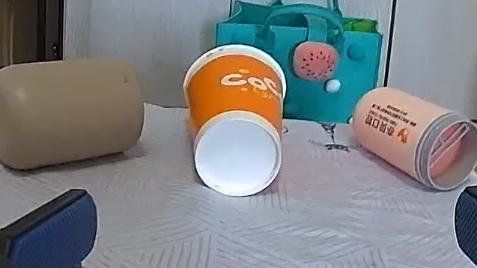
Question: in the picture, is the teal felt bag at <302, 44> down or up relative to the orange paper cup at <236, 130>?
Answer: up

Question: Answer up or down. In the frame, which way is the teal felt bag at <302, 44> from the pink cylindrical cup at <414, 138>?
Answer: up

Question: To get the teal felt bag at <302, 44> over to the pink cylindrical cup at <414, 138>, would it have to go right or left in the image?
Answer: right

